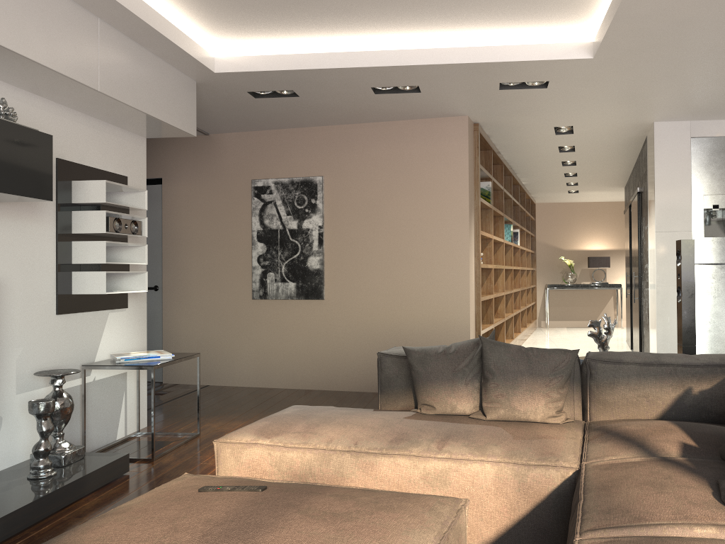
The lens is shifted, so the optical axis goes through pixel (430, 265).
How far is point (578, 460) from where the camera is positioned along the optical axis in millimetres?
2374

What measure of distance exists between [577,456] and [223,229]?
15.5 feet

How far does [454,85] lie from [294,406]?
2660 millimetres

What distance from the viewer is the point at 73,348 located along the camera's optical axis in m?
3.73

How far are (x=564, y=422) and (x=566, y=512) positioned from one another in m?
0.61

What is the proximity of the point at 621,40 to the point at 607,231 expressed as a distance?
353 inches

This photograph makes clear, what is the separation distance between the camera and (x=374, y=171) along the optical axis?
5.78 metres

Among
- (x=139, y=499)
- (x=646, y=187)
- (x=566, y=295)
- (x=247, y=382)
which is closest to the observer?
(x=139, y=499)

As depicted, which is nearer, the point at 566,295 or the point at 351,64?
the point at 351,64

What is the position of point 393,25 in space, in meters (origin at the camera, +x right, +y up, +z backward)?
(-0.24, 1.54, -4.01)

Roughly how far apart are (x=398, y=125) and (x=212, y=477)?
4106 mm

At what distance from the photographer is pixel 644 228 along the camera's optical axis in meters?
6.82

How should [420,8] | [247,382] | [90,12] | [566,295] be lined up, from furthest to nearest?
[566,295] > [247,382] > [420,8] > [90,12]

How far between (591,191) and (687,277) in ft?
25.2

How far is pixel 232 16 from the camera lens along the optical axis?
3843 mm

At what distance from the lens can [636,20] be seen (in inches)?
137

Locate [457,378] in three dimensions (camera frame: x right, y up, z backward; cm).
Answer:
(13, -53, -295)

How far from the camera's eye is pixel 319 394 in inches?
224

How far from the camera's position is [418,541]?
64.1 inches

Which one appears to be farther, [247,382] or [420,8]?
[247,382]

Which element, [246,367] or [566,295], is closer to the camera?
[246,367]

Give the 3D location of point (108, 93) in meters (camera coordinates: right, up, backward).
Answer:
(-1.79, 0.96, -3.47)

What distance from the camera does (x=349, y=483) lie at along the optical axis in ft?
8.22
